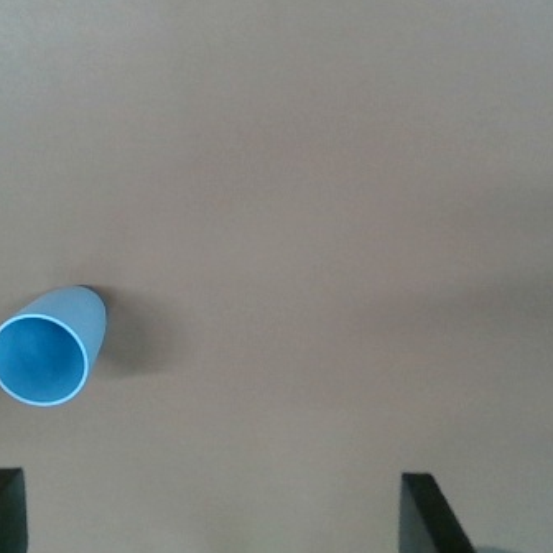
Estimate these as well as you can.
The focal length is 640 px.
Operator: lateral delta fingertips to the blue cup near (46, 348)
(Unit: cm) Number only. Use signs: + is right.
Robot: -17.3
Operator: How far is the blue cup near (46, 348) from where the picture was taken in cm? Number only.
Robot: 55.8
